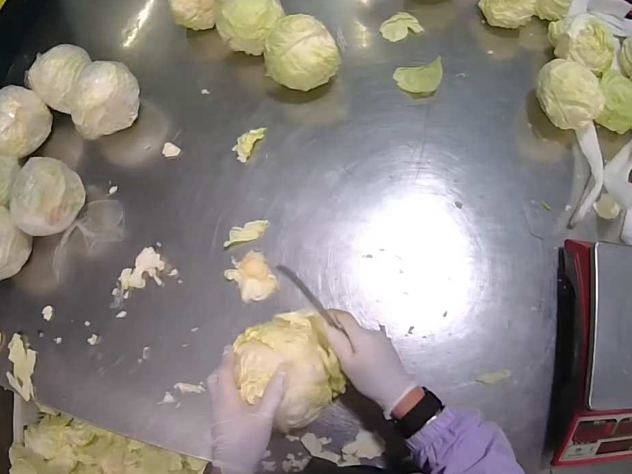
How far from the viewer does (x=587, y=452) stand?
0.44 metres

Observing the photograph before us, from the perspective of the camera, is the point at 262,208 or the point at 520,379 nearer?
the point at 520,379

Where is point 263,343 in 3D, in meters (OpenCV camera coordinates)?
(-0.059, 0.122, 0.465)

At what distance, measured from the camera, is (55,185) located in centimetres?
57.0

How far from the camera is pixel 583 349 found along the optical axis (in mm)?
452

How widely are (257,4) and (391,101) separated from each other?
11.05 inches

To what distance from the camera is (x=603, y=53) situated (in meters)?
0.58

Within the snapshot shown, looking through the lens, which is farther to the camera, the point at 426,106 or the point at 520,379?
the point at 426,106

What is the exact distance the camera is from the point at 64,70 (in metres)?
0.63

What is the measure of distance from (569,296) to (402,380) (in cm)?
31.5

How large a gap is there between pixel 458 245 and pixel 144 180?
51.9cm

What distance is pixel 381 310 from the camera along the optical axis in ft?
1.88

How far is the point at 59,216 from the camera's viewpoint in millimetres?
582

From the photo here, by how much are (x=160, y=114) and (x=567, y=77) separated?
0.71 meters

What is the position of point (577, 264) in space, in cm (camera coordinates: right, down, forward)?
(36.8, 3.8, 50.3)

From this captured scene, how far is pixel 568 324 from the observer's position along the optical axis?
1.731ft

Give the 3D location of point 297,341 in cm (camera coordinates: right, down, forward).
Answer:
(-2.0, 11.9, 47.0)

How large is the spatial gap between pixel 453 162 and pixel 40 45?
1.00 metres

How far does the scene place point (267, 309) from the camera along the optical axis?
0.59m

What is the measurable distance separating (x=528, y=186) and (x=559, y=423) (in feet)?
1.21
